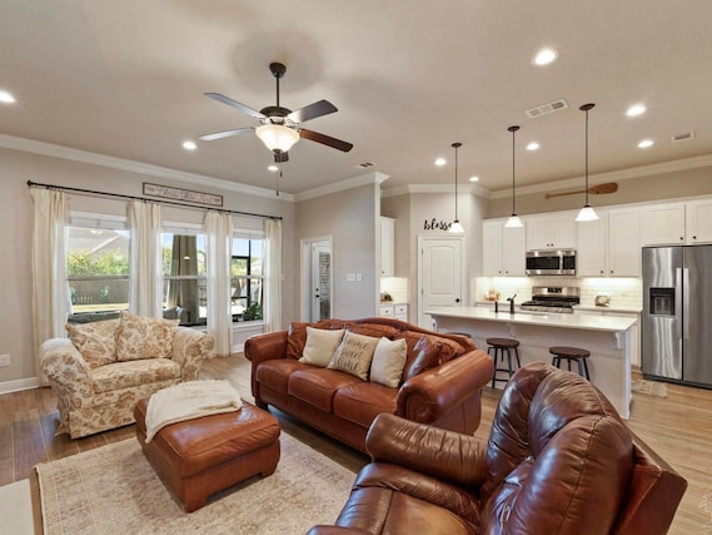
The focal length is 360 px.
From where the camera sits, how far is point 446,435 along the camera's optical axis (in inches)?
69.1

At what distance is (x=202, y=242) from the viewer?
19.6ft

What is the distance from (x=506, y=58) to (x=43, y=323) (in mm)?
5579

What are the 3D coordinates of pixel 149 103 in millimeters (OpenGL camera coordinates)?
(-1885, 1501, -3342)

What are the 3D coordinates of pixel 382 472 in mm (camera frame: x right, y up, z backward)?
(121, -927, -1609)

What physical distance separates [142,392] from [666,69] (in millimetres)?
5144

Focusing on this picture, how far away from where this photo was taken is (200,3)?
83.5 inches

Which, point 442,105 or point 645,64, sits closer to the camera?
point 645,64

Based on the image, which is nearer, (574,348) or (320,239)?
(574,348)

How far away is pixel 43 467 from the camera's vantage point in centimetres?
258

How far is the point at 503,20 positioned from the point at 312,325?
3.07m

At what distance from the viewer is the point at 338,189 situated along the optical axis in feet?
20.2

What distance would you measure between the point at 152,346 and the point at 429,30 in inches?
151

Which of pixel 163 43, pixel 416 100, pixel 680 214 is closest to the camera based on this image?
pixel 163 43

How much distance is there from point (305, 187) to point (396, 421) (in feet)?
17.1

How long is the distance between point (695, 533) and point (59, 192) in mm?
6524

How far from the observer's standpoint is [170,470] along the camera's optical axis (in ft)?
7.15

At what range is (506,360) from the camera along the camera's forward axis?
4.21 m

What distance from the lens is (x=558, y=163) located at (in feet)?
16.3

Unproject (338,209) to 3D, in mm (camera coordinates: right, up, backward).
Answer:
(-294, 997, -6192)

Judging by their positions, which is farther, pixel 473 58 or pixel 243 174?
pixel 243 174

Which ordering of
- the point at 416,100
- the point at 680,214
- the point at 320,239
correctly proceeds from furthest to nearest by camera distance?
the point at 320,239 > the point at 680,214 > the point at 416,100

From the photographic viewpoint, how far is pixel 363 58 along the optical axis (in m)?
2.61
